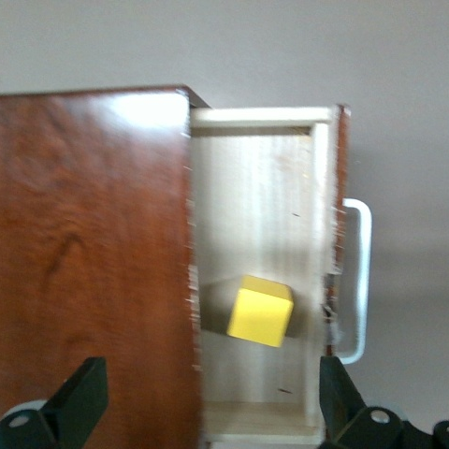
Operator: Someone who gets it wrong says the handle at 349,357 is on which side of the gripper in the camera view, right or left?
A. right
B. left
Robot: B. left
Operator: Does moving the handle at 349,357 a short way to the left in the image take it farther from the yellow block at 264,304?
A. yes
B. no
Robot: B. no
